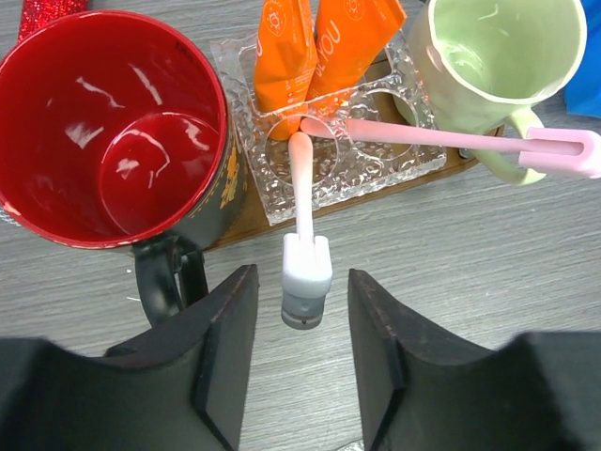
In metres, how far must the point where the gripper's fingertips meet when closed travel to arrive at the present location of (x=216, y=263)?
0.166

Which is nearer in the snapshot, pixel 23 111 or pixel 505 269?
pixel 23 111

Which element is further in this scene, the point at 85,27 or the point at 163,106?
the point at 163,106

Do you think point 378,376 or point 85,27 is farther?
point 85,27

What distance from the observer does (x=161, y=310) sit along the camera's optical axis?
17.3cm

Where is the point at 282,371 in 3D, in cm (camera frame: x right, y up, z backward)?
(-1.3, -10.6, -29.6)

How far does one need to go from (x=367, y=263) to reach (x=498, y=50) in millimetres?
172

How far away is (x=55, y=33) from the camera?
176mm

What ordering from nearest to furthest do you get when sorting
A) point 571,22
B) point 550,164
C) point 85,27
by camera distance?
point 550,164, point 85,27, point 571,22

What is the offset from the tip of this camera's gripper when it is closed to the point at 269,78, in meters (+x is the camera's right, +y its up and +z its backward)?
(-0.014, 0.088, -0.042)

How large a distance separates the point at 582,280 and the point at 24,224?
0.369 m

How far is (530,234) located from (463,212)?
0.186 feet

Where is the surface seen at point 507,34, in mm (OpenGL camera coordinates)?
(133, 122, -255)

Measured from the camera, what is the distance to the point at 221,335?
86mm

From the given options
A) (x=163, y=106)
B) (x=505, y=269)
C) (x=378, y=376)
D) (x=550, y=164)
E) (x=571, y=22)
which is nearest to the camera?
(x=378, y=376)

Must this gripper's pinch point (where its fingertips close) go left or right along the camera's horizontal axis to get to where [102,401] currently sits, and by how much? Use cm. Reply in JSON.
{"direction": "left", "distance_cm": 2.1}

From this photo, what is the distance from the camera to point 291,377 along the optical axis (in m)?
0.295

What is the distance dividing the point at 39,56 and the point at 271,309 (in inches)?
8.07

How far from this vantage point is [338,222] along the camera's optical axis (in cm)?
31.0

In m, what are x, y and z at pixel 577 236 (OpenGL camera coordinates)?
(0.221, -0.009, -0.318)

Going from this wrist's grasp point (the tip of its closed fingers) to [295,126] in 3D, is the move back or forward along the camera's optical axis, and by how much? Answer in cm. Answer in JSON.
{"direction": "forward", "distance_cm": 6.6}

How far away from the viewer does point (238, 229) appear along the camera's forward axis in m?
0.281

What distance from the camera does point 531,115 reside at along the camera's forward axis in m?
0.218

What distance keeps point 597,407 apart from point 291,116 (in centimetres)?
19.3

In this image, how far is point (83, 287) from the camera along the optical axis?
0.971ft

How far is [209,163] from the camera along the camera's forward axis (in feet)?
0.900

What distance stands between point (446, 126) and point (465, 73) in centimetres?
6.9
